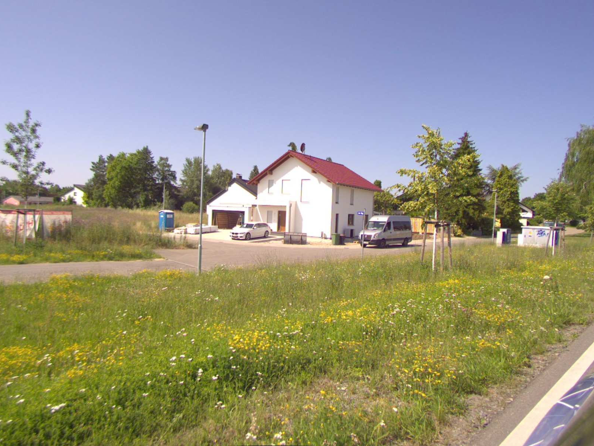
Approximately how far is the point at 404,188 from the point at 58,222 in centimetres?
1817

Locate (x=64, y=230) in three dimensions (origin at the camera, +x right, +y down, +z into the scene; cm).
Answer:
(-1231, 41, 1881)

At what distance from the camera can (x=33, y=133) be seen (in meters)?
14.7

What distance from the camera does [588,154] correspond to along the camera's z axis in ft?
172

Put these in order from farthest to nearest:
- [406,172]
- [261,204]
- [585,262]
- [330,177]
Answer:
[261,204] → [330,177] → [585,262] → [406,172]

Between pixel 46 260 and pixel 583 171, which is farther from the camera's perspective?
pixel 583 171

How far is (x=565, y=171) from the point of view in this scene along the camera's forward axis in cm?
5727

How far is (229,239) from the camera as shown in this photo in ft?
104

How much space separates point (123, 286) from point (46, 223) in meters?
12.3

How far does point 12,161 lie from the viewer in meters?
13.7

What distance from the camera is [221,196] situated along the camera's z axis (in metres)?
75.9

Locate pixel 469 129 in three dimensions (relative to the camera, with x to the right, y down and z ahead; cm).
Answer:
(2331, -1222, 5163)

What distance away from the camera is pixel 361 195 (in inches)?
1577

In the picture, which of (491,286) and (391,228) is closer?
(491,286)

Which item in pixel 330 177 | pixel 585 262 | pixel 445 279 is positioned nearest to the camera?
pixel 445 279

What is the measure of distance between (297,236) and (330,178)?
679 cm

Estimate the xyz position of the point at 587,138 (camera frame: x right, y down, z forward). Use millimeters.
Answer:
(39717, -11195, 53122)

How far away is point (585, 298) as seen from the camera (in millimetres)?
7306

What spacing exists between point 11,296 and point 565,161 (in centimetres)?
6807

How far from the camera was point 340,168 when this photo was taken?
134ft

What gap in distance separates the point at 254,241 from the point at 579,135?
49850 millimetres

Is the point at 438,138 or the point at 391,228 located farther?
the point at 391,228

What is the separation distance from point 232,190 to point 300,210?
1550 inches
